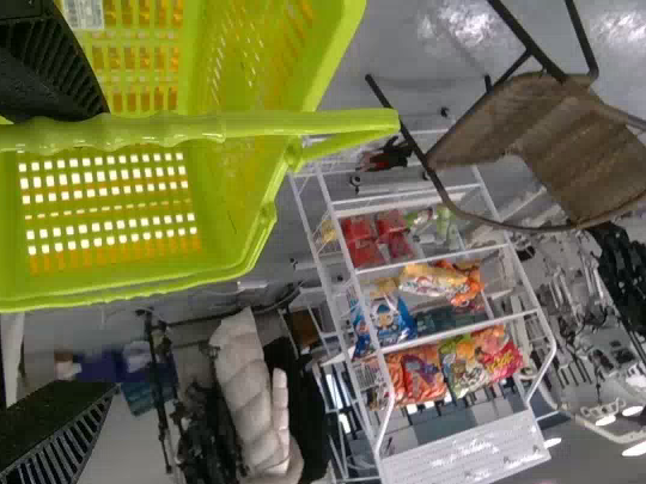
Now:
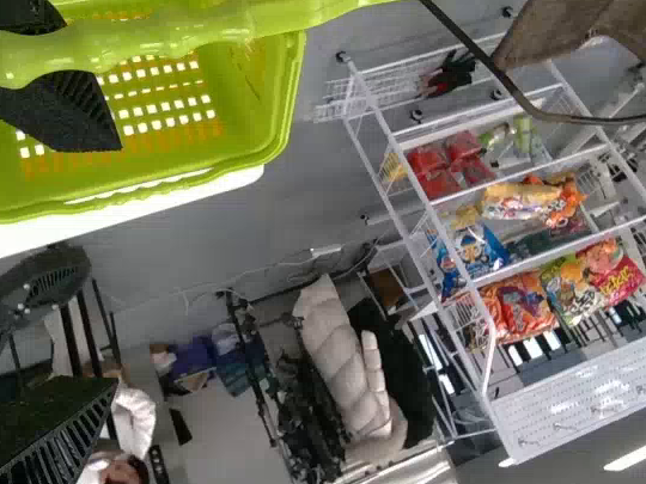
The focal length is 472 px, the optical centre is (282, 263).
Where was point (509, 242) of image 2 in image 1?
[418, 311]
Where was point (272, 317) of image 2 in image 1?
[187, 341]
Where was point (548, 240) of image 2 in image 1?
[451, 316]
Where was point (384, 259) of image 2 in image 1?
[305, 301]
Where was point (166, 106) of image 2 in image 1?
[157, 221]
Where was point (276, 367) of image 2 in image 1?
[185, 393]
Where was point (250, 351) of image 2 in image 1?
[160, 373]
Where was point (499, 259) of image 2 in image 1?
[407, 329]
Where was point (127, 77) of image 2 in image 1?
[127, 187]
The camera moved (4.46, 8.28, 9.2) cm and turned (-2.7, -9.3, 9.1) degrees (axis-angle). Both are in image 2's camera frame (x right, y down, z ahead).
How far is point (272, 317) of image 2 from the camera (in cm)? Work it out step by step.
Same point in image 1: (187, 341)
Lens distortion: small
Corrected for the turn = (187, 341) rotated by (2.7, 9.3, -9.1) degrees = (276, 325)
Shift in y = 325 − 317 = 8 px, too small to triangulate
Depth ≈ 374.5 cm
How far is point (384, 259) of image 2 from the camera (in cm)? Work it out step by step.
Same point in image 1: (305, 301)
Lens distortion: small
Corrected for the turn = (305, 301) rotated by (2.7, 9.3, -9.1) degrees = (387, 269)
Shift in y = 269 − 259 = 10 px
Pixels from centre = 269 − 263 = 6 px
Depth = (focal length × move down − pixels from centre × move ahead) ÷ shift = (472 × 8.28 − 6 × 9.2) ÷ 10 = (3908.16 − 55.2) ÷ 10 = 3852.96 ÷ 10 = 385.3 cm
